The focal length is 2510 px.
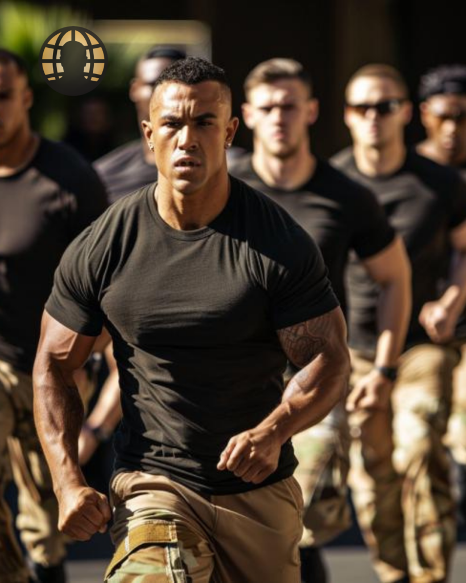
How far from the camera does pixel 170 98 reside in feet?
22.8

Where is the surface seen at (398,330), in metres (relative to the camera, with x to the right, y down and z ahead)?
(0.67, 0.16, 10.23)

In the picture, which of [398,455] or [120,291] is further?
[398,455]

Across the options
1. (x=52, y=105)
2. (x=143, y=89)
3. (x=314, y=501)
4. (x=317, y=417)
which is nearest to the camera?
(x=317, y=417)

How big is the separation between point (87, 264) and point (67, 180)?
265 centimetres

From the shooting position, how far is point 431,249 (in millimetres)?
11421

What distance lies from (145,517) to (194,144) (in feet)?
3.39

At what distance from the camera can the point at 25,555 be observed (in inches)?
487

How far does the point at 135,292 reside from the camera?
22.8 feet

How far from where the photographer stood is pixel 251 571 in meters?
7.09

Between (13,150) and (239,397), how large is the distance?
10.0 feet

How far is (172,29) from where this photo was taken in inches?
945

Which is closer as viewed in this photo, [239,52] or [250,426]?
[250,426]

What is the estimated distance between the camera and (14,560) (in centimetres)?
949

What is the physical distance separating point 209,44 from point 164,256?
17442 mm

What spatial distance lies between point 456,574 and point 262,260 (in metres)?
4.95

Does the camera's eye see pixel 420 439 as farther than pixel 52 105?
No

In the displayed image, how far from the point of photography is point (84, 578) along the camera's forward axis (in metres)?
11.6

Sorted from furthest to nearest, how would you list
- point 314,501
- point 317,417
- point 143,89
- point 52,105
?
point 52,105 → point 143,89 → point 314,501 → point 317,417

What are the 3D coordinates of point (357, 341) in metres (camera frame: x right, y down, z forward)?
(0.55, 0.22, 11.21)

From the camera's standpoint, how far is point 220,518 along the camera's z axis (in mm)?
7041

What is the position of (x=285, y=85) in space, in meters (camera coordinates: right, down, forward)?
(0.22, -0.87, 10.61)

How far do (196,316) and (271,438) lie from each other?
44 centimetres
